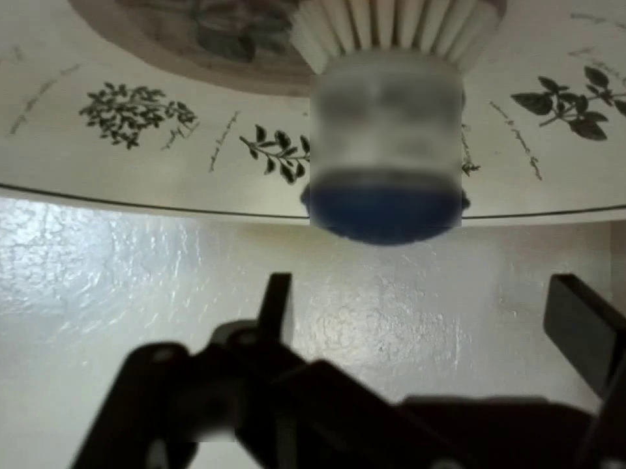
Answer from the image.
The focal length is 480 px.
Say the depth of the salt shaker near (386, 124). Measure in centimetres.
14.0

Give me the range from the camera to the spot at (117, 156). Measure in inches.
10.9

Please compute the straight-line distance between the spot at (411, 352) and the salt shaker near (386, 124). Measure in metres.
0.324

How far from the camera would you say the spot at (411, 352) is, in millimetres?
425

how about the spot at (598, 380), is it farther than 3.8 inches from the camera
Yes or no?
yes

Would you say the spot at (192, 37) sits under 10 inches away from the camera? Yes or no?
yes

